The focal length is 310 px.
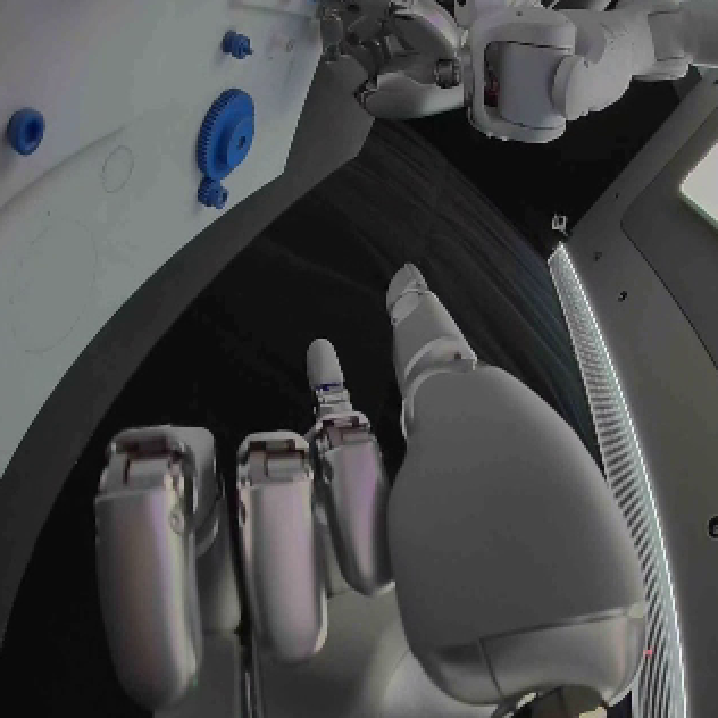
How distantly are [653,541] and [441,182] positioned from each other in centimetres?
225.2

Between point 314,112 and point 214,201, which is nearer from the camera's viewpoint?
point 214,201

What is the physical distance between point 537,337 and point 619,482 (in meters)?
0.819

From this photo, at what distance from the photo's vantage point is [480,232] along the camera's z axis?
202.3 cm

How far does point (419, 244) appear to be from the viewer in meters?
1.405

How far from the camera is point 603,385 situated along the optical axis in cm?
147.0

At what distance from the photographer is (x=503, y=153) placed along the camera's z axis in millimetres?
2365

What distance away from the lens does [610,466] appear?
1.188m

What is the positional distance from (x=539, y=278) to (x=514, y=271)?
0.533m

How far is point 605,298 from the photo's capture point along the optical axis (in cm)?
176.0

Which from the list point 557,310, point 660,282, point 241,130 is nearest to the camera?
point 241,130

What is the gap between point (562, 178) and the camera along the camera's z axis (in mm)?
2276

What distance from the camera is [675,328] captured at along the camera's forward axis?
1104mm

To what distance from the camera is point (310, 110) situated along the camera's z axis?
36.2 cm

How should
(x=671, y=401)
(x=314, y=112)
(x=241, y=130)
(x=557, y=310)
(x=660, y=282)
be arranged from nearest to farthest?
(x=241, y=130) < (x=314, y=112) < (x=671, y=401) < (x=660, y=282) < (x=557, y=310)

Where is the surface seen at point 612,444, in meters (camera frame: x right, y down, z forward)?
(1.334, 0.334, 1.235)

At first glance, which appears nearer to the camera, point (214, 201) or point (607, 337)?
point (214, 201)

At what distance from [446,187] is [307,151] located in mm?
2061

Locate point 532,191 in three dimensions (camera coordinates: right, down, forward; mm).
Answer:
(1558, -1299, 2430)

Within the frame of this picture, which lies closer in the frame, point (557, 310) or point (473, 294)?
point (473, 294)

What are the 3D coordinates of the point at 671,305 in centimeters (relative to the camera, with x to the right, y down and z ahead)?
(177.4, -31.9, 117.7)

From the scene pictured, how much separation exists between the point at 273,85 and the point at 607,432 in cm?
185.0

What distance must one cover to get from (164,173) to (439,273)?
4.263ft
